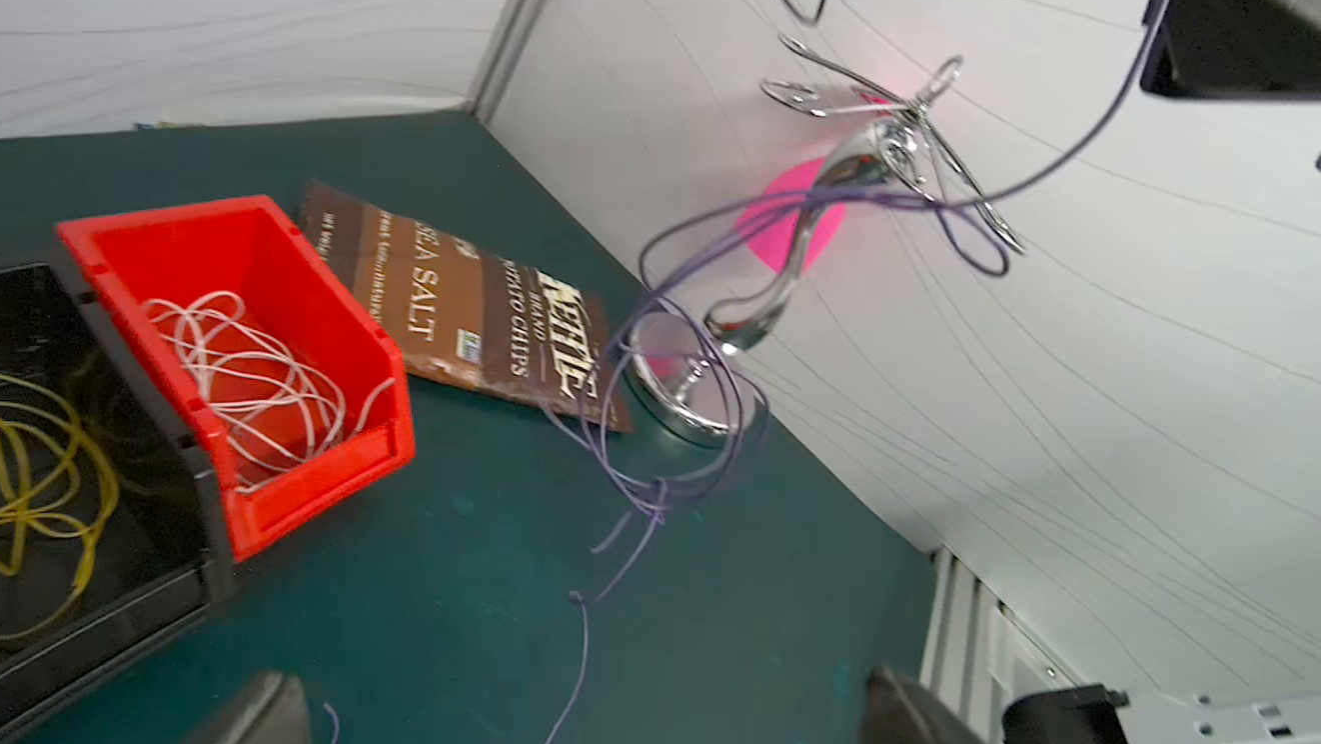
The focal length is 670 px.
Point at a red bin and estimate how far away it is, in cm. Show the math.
Pixel: (320, 502)
Edges: (182, 206), (342, 500)
Size in the image = sqrt((342 - 182)**2 + (500 - 206)**2) = 335 px
Actual size ~ 18.5 cm
Distance = focal length * actual size / size in the image = 670 * 18.5 / 335 = 37.0 cm
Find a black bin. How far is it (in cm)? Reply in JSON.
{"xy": [50, 667], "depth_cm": 25.8}
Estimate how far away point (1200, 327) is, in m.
0.555
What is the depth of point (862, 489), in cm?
74.6
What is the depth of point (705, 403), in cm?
63.4
